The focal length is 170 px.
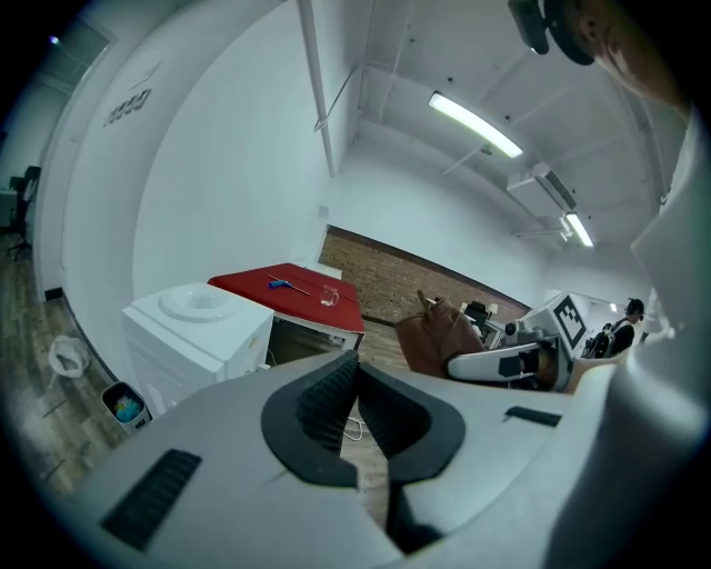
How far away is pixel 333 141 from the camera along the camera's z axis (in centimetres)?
154.4

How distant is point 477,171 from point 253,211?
3270 mm

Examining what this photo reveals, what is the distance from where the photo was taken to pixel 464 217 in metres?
2.65

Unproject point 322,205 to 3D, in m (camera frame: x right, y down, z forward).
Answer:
(-0.518, -1.150, 2.398)

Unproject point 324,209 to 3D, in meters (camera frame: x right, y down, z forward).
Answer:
(-0.474, -1.060, 2.364)

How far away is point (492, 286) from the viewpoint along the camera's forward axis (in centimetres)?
291.6

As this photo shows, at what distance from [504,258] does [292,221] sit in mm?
3952

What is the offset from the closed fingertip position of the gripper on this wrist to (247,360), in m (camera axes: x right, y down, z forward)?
(-0.256, 0.128, 0.210)

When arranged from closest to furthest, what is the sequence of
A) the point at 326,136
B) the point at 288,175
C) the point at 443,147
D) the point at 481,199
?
the point at 288,175
the point at 326,136
the point at 443,147
the point at 481,199

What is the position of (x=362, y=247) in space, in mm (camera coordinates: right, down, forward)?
(97, -555, 2747)

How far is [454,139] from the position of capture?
175.7 centimetres

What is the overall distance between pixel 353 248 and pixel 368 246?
0.24 m

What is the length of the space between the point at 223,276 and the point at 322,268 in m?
1.62

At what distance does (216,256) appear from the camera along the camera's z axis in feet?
2.16

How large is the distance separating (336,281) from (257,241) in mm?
796

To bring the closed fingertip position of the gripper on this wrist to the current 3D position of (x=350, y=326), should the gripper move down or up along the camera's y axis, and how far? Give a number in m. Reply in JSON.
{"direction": "down", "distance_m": 0.164}

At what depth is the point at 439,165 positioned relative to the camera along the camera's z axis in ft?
7.93

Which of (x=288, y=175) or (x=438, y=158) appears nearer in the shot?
(x=288, y=175)

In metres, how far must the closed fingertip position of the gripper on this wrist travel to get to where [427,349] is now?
0.09

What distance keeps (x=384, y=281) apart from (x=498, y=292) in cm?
259.3

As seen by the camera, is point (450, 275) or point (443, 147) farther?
point (450, 275)

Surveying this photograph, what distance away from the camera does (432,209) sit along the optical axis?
2.59 metres

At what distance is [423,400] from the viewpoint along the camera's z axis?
6.0cm

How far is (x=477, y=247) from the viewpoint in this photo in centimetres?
275.5

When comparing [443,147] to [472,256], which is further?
[472,256]

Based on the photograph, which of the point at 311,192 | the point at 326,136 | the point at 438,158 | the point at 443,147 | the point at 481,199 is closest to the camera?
the point at 326,136

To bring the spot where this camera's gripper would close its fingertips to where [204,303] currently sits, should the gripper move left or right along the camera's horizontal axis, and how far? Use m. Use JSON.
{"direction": "left", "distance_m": 0.348}
